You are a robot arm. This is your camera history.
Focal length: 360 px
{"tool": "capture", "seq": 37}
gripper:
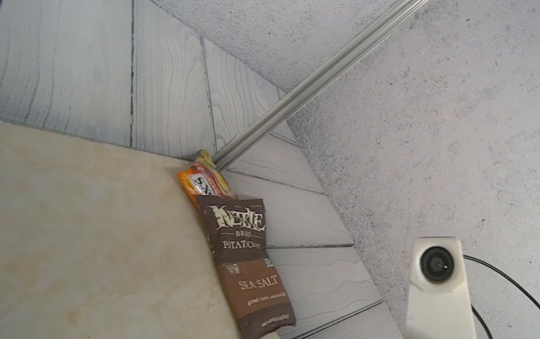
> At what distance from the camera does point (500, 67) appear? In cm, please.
75.1 centimeters
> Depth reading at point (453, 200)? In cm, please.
80.2 centimeters
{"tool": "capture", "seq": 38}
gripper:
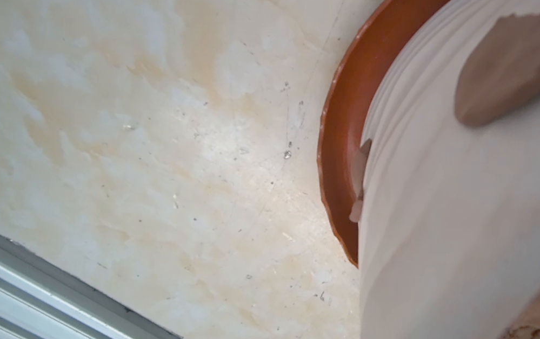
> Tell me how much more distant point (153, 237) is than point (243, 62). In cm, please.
6.0 centimeters
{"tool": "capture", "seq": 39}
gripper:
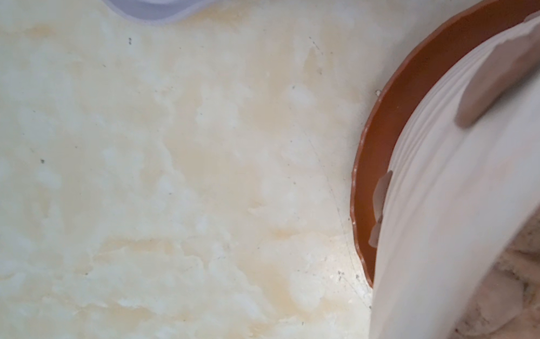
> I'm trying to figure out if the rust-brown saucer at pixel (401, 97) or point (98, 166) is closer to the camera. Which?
the rust-brown saucer at pixel (401, 97)
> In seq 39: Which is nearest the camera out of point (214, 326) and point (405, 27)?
point (405, 27)
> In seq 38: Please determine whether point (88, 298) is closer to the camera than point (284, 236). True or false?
false
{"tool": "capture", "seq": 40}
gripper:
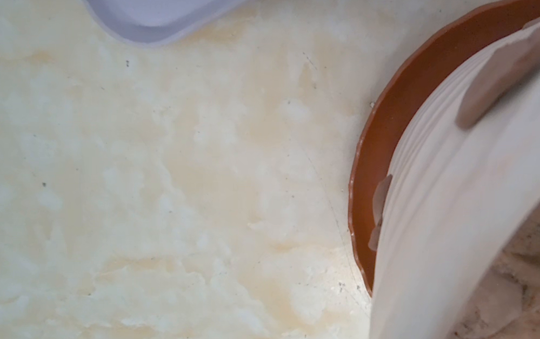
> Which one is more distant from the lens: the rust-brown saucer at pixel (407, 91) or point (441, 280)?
the rust-brown saucer at pixel (407, 91)
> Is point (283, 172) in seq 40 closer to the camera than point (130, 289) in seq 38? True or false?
true
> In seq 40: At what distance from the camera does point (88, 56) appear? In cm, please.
24.3 centimeters
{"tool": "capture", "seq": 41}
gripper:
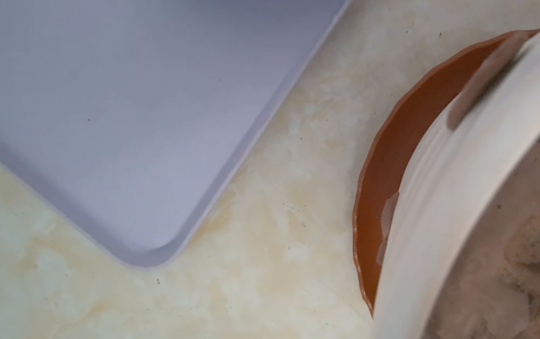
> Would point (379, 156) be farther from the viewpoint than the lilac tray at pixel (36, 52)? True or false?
false
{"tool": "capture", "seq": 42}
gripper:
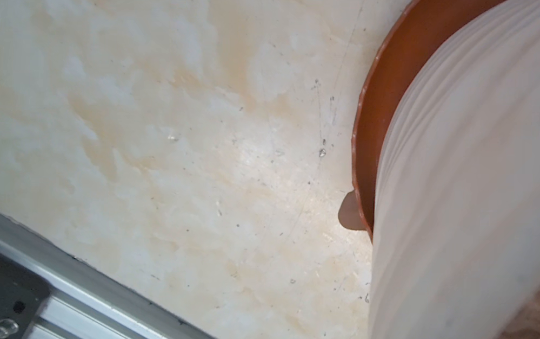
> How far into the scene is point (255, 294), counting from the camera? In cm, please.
26.9 centimeters
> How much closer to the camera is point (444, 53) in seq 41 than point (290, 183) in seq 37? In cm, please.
74.9 centimeters
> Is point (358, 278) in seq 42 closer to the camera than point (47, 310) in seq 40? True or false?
true
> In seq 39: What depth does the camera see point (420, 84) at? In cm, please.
18.0 centimeters
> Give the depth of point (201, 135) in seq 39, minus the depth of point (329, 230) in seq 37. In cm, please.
-69.9 centimeters
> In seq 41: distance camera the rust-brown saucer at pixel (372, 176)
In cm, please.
19.8 centimeters
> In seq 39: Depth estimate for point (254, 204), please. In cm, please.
24.1 centimeters
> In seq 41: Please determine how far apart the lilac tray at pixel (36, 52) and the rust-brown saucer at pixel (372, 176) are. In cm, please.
22.1 centimeters
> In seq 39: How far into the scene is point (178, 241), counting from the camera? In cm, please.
26.3 centimeters
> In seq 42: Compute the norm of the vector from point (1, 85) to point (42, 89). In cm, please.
2.2 centimeters
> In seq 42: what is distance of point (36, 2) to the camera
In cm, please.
22.6 centimeters
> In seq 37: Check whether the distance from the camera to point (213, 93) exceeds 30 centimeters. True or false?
true
